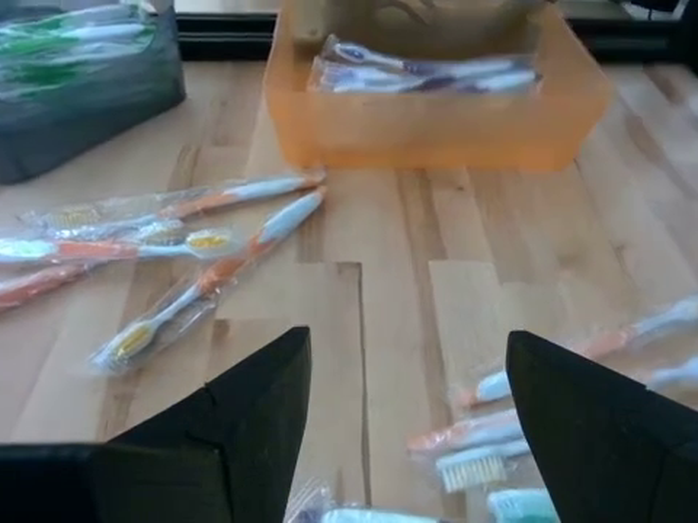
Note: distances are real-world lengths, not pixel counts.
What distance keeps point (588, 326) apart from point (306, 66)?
337 millimetres

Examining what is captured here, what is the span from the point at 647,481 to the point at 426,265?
0.250 m

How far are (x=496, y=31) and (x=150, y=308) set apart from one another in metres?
0.407

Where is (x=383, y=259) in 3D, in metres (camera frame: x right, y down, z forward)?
(0.023, -0.001, 0.311)

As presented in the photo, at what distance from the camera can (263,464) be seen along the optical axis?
0.074m

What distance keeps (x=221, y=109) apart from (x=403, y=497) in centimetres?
35.6

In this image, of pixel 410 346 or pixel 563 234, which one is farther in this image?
pixel 563 234

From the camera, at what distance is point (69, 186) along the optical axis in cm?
35.9

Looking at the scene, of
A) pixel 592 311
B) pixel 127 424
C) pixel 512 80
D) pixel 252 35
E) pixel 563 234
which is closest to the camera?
pixel 127 424

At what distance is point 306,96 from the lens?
1.079 ft

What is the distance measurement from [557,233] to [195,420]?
315 mm

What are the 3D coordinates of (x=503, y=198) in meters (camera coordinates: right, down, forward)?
(0.117, -0.048, 0.352)

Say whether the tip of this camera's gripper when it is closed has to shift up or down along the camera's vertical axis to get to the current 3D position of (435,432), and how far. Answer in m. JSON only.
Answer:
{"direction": "down", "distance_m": 0.065}

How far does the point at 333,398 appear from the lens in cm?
24.7

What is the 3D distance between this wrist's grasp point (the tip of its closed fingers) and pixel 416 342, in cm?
16.4

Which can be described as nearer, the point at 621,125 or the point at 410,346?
the point at 410,346

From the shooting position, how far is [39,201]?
0.348m

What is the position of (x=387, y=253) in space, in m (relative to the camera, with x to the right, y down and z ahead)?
(0.026, -0.005, 0.315)

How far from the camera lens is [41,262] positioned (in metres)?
0.295

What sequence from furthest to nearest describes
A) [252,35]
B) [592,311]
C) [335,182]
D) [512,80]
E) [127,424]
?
[252,35]
[512,80]
[335,182]
[592,311]
[127,424]

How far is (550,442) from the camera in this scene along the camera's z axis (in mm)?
85

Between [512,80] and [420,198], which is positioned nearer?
[420,198]

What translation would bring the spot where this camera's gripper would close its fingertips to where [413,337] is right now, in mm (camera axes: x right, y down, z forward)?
(23, 24, 162)

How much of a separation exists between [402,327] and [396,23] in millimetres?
332

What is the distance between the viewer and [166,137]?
401 mm

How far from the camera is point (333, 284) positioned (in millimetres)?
298

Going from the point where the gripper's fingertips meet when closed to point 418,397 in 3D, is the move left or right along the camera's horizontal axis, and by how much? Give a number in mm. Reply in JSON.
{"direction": "right", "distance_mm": 22}
